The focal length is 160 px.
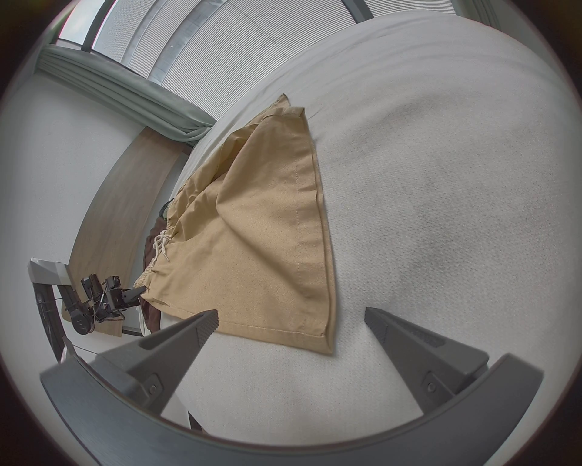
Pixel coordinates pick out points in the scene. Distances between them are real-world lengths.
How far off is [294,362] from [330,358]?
30mm

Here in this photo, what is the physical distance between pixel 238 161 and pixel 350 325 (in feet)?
0.663

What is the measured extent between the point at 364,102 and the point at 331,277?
0.187 metres

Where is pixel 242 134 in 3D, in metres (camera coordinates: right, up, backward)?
(-0.073, 0.152, -0.210)

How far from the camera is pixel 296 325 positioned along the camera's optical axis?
10.8 cm

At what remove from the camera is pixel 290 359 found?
100 millimetres

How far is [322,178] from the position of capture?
138mm

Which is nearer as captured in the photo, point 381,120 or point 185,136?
point 381,120

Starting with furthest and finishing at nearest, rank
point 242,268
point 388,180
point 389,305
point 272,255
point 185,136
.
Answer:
point 185,136
point 242,268
point 272,255
point 388,180
point 389,305

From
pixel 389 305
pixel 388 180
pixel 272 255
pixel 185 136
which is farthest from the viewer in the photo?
pixel 185 136

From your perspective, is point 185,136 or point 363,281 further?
point 185,136

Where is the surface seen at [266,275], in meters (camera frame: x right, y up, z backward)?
(-0.023, -0.039, -0.143)

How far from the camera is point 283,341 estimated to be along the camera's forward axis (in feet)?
0.359

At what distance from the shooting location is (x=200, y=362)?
0.162 m

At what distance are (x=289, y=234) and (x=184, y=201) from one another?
0.301m

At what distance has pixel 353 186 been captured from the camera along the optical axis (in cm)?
11.7

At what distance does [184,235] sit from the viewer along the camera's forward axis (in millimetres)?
281

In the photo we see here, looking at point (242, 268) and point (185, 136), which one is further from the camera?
point (185, 136)

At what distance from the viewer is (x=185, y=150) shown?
109.1 cm

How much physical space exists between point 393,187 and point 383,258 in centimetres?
5.1

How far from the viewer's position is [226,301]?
16.4 centimetres

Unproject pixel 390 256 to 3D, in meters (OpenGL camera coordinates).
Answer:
(0.061, -0.014, -0.085)

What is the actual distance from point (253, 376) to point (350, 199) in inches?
6.93
